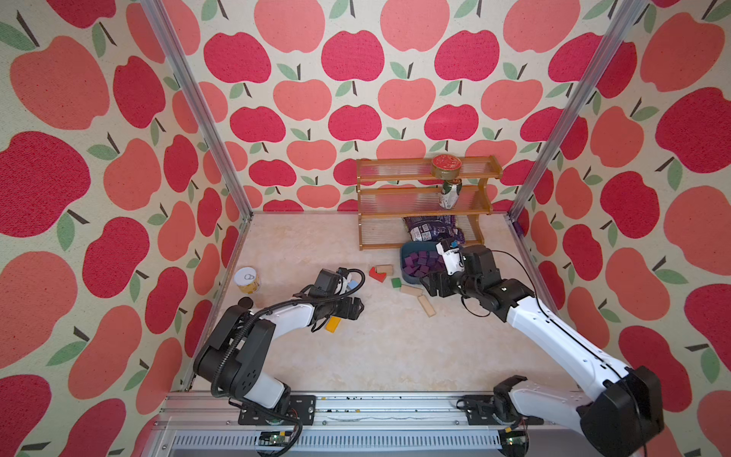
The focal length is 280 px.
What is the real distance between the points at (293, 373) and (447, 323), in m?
0.50
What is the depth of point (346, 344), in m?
0.87
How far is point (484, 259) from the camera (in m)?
0.61
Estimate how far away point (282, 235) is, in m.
1.16
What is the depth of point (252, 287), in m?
0.96
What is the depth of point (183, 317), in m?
0.83
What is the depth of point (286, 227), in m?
1.19
